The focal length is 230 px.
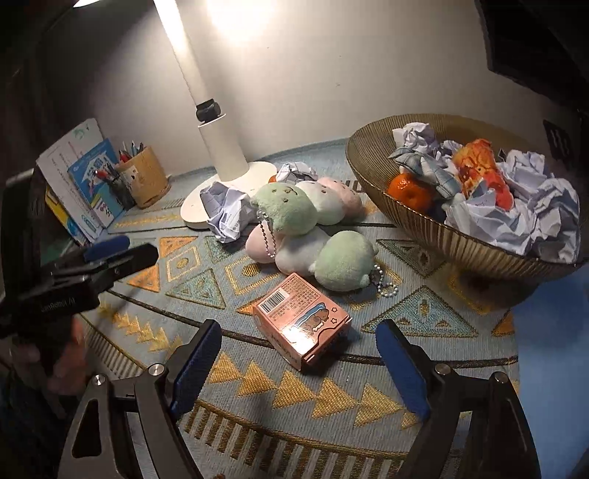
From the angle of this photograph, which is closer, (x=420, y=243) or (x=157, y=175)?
(x=420, y=243)

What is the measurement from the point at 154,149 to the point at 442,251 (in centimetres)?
56.6

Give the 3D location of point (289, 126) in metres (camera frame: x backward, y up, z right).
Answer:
(-0.311, 0.211, -0.013)

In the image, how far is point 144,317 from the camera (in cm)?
20.0

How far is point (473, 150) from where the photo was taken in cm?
14.5

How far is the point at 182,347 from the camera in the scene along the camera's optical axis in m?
0.082

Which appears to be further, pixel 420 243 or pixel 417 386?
pixel 420 243

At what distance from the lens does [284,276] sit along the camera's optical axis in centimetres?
19.4

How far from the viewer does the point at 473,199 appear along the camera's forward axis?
0.391ft

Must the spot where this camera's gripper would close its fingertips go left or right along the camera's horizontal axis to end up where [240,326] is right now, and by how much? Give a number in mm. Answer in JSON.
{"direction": "left", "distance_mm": 45}

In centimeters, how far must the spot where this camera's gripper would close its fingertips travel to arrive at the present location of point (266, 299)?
3.7

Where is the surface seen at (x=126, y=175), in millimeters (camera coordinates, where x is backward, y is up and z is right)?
(-353, 181, -361)

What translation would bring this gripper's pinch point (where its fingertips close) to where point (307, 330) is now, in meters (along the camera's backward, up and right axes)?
(-0.004, -0.006, 0.005)

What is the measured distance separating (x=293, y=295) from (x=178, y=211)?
0.298 meters

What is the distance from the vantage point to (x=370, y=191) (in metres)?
0.144

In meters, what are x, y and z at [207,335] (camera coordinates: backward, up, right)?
(-0.093, -0.034, -0.041)

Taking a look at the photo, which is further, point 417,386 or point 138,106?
point 138,106

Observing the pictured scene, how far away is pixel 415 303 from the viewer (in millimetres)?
146

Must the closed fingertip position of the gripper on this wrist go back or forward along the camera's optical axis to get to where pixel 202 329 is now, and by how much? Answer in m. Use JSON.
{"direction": "back", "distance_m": 0.034}

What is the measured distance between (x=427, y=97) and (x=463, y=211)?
0.222 meters

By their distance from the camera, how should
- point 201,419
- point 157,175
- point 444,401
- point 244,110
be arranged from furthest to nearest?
1. point 157,175
2. point 244,110
3. point 201,419
4. point 444,401

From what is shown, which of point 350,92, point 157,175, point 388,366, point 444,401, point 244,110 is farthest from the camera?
point 157,175

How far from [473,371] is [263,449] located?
14.1 cm

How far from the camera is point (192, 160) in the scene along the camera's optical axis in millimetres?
406

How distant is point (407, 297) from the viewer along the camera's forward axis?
0.151 meters

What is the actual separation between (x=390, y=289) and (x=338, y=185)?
0.108 meters

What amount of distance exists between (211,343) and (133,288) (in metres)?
0.226
